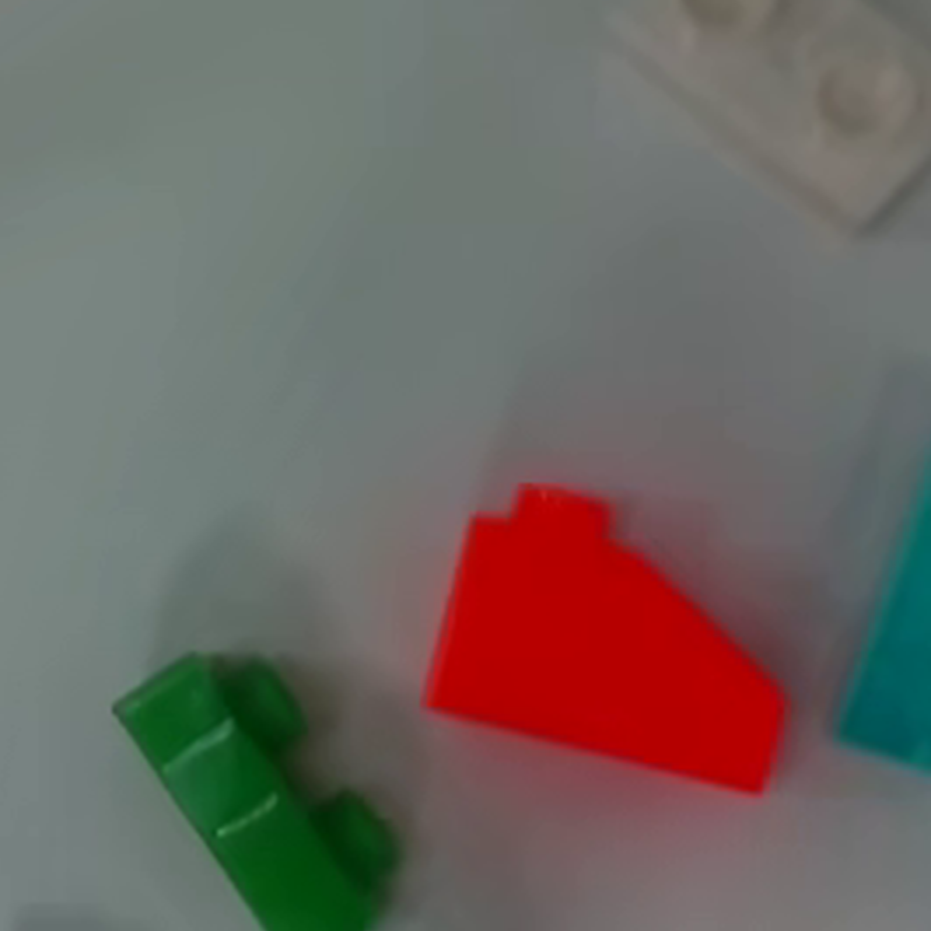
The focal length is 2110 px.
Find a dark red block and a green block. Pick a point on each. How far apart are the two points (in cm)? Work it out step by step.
Dark red block: at (572, 645), depth ≈ 20.1 cm
Green block: at (215, 729), depth ≈ 20.6 cm
Offset in the image plane ≈ 3.5 cm
Depth offset = 20.6 - 20.1 = 0.5 cm
Distance = √(offset in the image plane² + depth offset²) = √(3.5² + 0.5²) = 3.5 cm
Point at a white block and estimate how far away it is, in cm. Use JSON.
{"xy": [813, 85], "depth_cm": 20.3}
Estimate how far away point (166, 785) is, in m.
0.207
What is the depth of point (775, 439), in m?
0.208
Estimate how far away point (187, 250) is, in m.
0.220
